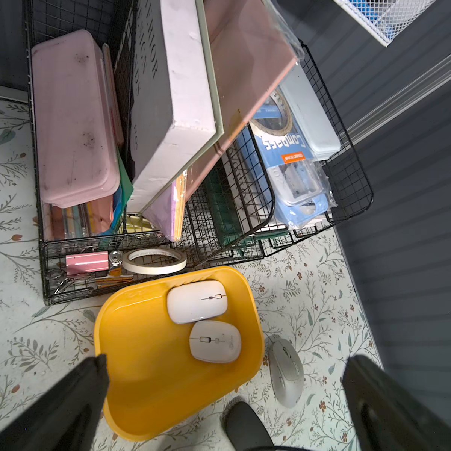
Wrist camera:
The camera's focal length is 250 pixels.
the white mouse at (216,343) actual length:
3.2 inches.
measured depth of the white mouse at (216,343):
15.5 inches.
